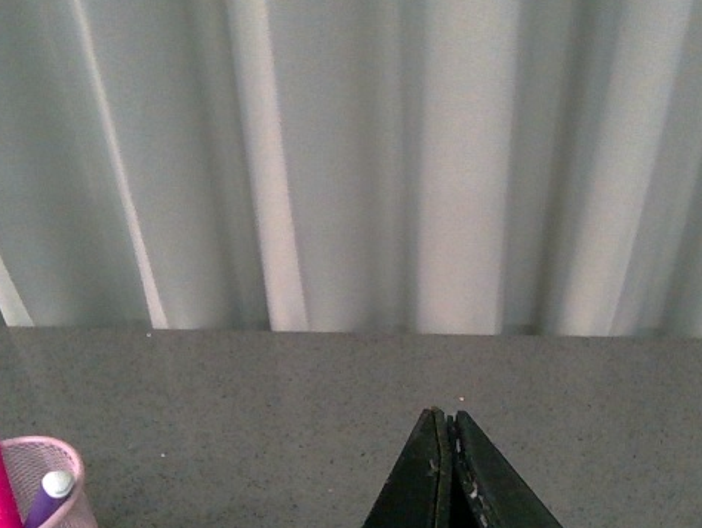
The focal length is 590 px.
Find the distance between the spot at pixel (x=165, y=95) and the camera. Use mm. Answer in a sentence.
From the lens, the spot at pixel (x=165, y=95) is about 549 mm away.

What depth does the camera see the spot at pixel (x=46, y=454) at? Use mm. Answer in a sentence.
Along the camera's viewing axis, the spot at pixel (x=46, y=454) is 367 mm out.

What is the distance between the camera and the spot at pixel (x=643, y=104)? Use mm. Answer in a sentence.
The camera is separated from the spot at pixel (x=643, y=104) by 507 mm.

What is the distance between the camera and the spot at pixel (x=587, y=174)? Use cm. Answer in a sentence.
The camera is separated from the spot at pixel (x=587, y=174) by 56.1 cm.

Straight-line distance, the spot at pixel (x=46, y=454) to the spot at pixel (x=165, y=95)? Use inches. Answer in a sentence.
The distance of the spot at pixel (x=46, y=454) from the spot at pixel (x=165, y=95) is about 12.8 in.

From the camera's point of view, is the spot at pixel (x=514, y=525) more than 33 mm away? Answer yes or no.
yes

